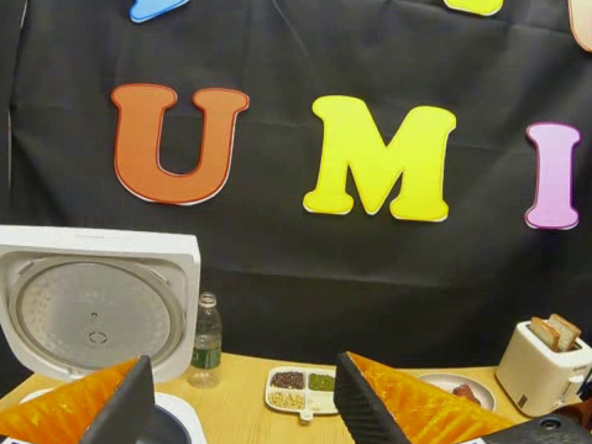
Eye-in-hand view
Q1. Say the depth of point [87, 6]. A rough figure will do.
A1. Approx. 720 millimetres

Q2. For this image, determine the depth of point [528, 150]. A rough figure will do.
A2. Approx. 790 millimetres

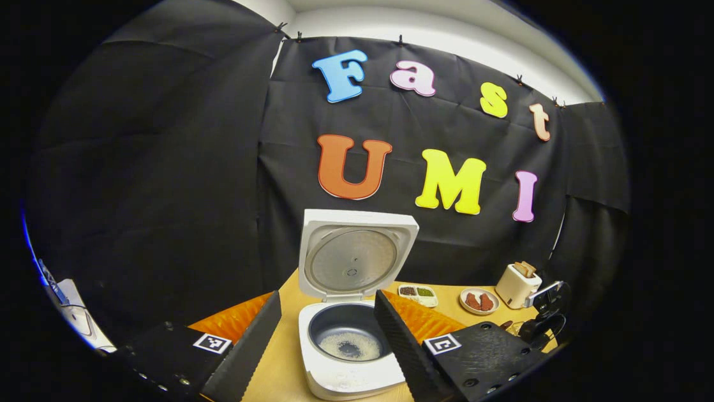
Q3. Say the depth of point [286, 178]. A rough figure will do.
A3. Approx. 831 millimetres

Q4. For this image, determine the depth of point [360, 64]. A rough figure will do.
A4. Approx. 751 millimetres

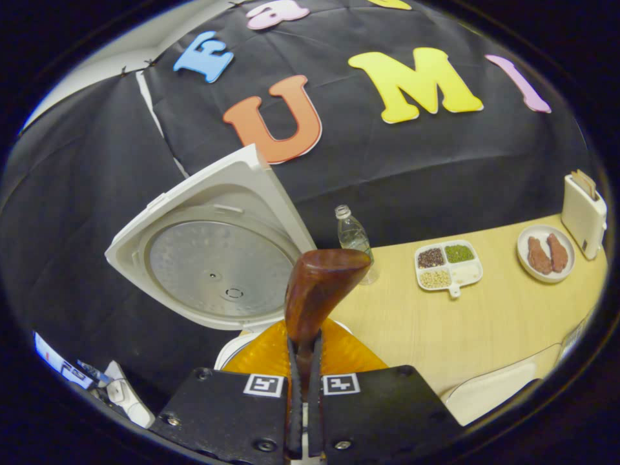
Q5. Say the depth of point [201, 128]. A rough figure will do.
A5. Approx. 548 millimetres

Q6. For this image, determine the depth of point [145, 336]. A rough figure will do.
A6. Approx. 673 millimetres

